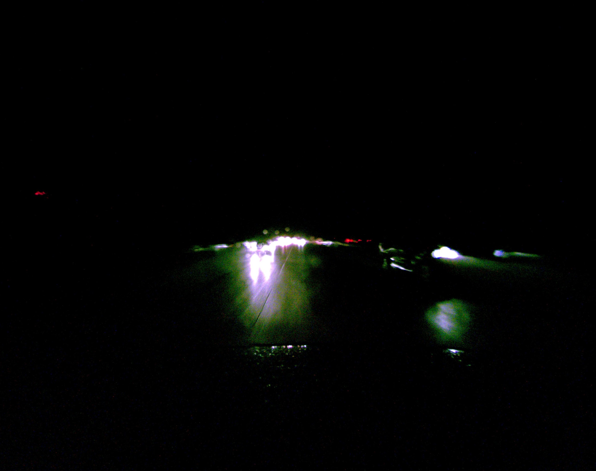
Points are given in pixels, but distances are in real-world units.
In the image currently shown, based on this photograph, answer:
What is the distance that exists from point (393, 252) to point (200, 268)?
11657 millimetres

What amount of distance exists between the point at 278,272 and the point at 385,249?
5.36 metres

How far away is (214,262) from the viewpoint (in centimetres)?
1666

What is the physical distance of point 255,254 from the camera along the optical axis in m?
25.2

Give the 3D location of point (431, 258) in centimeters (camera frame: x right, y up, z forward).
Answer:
(534, -84, 845)

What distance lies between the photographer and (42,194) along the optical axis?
56.8ft

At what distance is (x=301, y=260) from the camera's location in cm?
1675

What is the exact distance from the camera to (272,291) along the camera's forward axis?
45.7 inches

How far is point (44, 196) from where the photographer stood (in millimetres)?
16542

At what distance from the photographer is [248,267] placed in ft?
43.9

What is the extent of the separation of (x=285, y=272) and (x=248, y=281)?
89.4 inches

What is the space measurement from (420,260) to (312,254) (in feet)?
48.8

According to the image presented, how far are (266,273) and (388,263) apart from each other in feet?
19.3

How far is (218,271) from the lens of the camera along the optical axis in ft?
39.7

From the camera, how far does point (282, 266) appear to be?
13.3 m

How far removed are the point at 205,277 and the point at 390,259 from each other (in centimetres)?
863

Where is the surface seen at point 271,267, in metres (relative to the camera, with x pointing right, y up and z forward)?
(-1.67, -1.84, 12.82)

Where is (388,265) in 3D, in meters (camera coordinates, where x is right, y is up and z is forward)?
(3.99, -1.22, 9.40)
